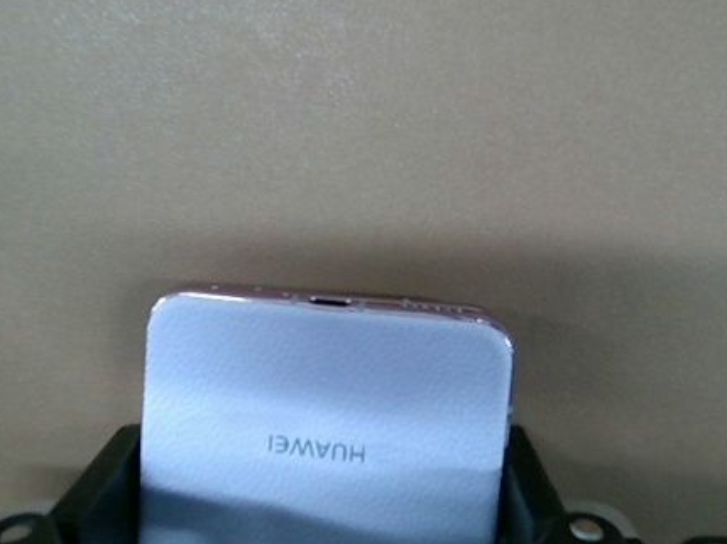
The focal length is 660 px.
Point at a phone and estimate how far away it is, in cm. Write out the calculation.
Location: (325, 429)
Endpoints: (143, 440), (503, 457)
Apparent size = sqrt((503 - 143)^2 + (457 - 440)^2) = 360 px
True size ≈ 7.1 cm
Depth = focal length * true size / apparent size = 660 * 7.1 / 360 = 13.0 cm
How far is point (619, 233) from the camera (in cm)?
14.3
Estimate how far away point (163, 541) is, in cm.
13.1
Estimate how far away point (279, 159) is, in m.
0.143
